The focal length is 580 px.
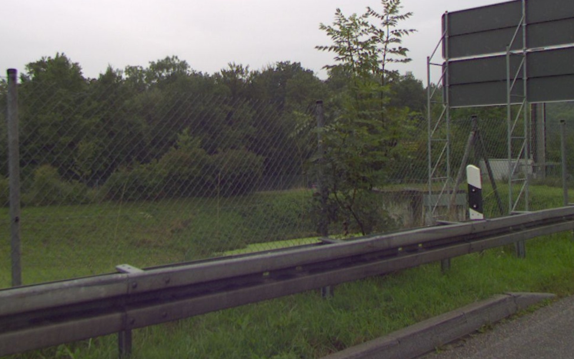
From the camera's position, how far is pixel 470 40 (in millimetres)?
16423

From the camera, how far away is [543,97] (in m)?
15.3

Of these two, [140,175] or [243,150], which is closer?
[140,175]

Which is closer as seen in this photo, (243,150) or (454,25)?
(454,25)

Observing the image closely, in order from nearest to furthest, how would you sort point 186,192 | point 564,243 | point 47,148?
point 564,243, point 186,192, point 47,148

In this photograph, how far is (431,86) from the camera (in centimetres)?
1598

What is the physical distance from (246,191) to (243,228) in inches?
231

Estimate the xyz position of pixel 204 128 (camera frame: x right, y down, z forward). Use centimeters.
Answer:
(-1062, -636, 7426)

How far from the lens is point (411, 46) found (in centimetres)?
553

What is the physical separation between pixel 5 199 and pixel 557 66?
119 ft

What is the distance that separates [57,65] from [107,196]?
21.2 m

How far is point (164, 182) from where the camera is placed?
4902 cm

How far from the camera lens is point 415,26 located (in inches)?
216

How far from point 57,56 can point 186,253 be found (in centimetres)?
3525

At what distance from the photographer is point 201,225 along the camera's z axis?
46.4 metres

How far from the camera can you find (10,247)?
1404 inches

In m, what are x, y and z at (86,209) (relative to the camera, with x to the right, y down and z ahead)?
(-15.23, 2.23, 42.97)

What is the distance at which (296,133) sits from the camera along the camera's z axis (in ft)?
20.0

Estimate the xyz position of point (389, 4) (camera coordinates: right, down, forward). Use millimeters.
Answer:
(924, -1546, 5430)

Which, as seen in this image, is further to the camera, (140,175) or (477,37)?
(140,175)

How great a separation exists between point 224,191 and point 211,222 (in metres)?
5.61

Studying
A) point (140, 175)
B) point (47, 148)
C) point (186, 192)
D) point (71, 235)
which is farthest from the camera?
point (47, 148)

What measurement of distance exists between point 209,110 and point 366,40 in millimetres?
66580
